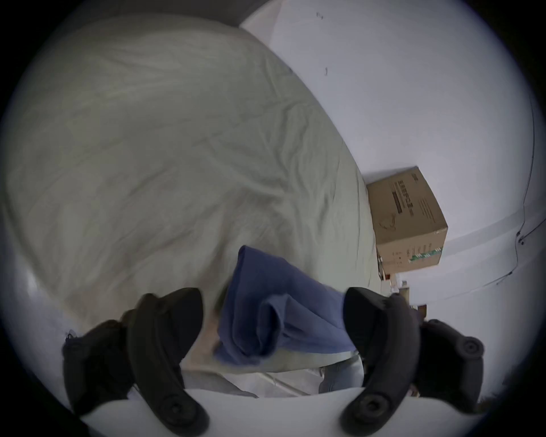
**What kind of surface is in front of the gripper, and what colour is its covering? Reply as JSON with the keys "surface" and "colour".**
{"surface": "fabric-covered surface", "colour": "pale greenish beige"}

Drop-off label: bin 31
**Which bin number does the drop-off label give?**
The drop-off label gives bin 31.

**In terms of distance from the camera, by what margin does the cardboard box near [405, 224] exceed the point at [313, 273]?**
54.1 cm

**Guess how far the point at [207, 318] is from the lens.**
11.7 cm

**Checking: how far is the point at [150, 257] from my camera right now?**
9.8 cm

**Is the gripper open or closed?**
The gripper is open, with its two fingers apart.

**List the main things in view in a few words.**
Blue cloth, cardboard box, pale fabric cover, black gripper fingers, cable

